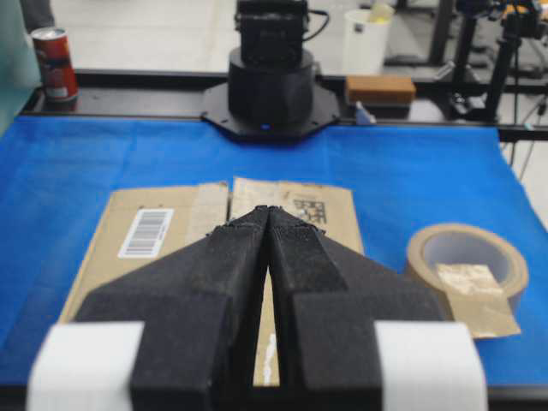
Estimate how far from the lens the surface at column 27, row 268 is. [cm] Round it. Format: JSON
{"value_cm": 40}

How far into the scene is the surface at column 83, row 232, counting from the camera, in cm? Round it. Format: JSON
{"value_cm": 44}

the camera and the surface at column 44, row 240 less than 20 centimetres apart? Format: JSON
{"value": false}

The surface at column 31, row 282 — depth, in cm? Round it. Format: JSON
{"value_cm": 39}

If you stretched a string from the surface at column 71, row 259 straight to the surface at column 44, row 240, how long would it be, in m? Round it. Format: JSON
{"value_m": 0.04}

